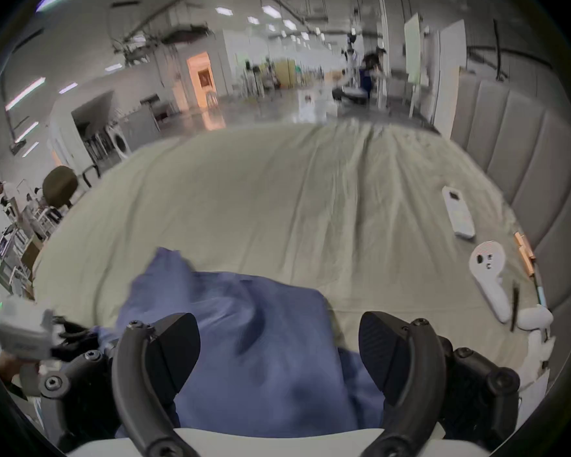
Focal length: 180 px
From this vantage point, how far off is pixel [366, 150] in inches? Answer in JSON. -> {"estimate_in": 14.9}
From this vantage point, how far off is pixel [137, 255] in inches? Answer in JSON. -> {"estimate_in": 9.9}
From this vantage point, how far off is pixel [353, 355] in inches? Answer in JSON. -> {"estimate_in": 5.6}
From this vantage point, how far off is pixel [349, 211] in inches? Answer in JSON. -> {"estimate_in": 10.3}
